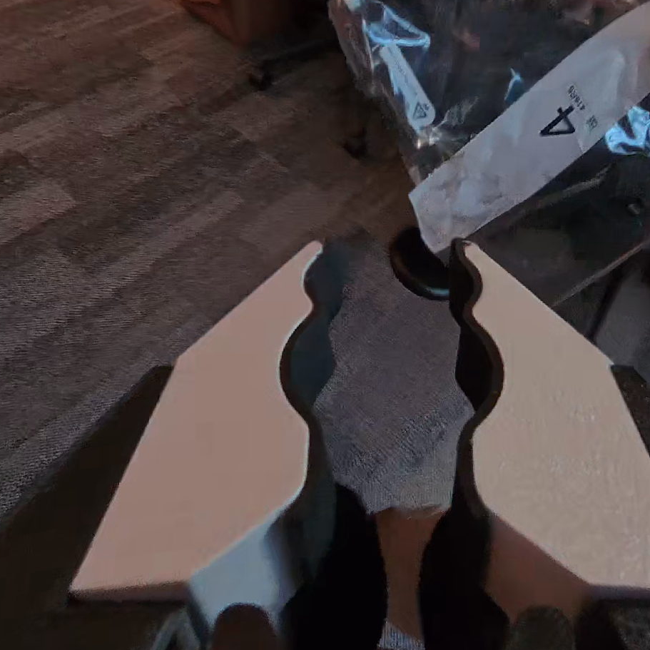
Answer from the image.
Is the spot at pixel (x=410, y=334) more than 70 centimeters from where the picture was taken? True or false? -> true
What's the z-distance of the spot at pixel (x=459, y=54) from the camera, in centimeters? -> 24.9 centimeters
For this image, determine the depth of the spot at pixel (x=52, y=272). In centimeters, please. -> 144.2 centimeters
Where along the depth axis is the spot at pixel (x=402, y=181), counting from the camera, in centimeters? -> 175.8 centimeters
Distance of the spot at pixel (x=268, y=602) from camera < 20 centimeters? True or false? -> true
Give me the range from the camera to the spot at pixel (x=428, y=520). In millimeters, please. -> 915 millimeters
